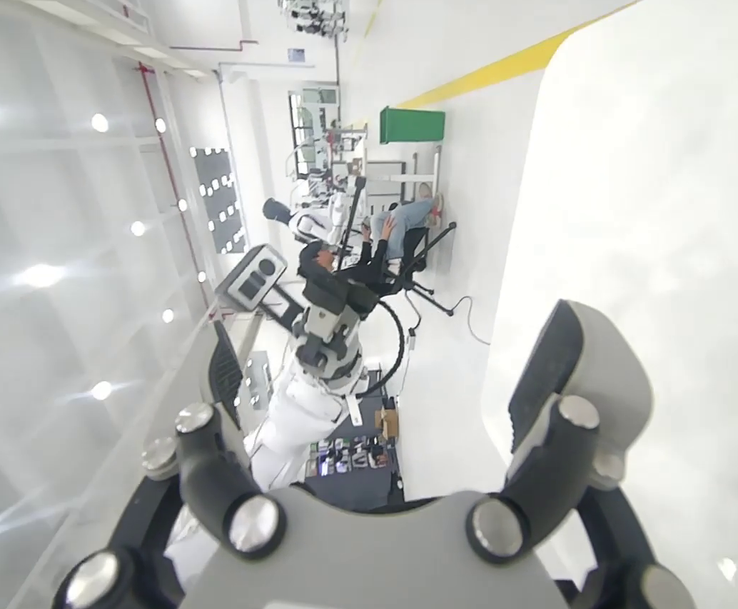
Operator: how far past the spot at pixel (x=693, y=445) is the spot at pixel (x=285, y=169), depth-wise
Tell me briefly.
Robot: 20.2 ft behind.
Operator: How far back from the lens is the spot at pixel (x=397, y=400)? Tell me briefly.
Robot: About 15.2 ft.
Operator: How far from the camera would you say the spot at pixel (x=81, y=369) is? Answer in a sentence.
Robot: I'd say 13.2 ft.
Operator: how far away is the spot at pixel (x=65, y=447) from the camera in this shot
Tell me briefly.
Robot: About 12.5 ft.
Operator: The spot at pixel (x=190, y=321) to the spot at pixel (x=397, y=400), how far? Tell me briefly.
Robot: roughly 13.5 ft
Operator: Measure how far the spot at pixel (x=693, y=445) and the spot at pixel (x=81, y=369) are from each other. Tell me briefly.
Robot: 17.6 ft or so.
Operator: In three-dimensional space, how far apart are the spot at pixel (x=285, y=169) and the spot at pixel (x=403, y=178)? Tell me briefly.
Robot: Straight line: 15.1 ft.
